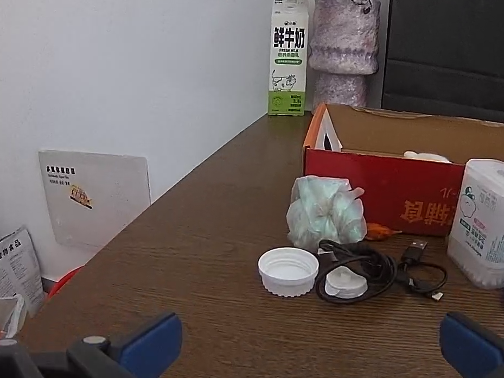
How must the white lid at (288,271) translate in the camera frame (left/right, up/down, forward/back) to arrive where the black paper bag at (456,39) is?

11.1 in to the right; 14.2 in up; 15.2 in forward.

I need the image direction: is the green wad up or down from the white lid in this shot?

Up.

Is the translucent tub at (494,230) down or up from the milk carton at (289,72), going by the image?

Down.

With fingers that open to 0.9 in, is the white lid narrow enough for the gripper to close around it? Return a boolean.

False

Which direction, right or left, would a robot push the black paper bag at (456,39) to get it to the green wad?

Left.

Which horizontal direction in the frame leads the green wad to the translucent tub at (494,230)?

Right.

right or left: where does the black paper bag at (456,39) have to go to get to the milk carton at (289,72)?

Left.

compared to the milk carton at (289,72), is the white lid farther from or closer to the camera?

Closer.

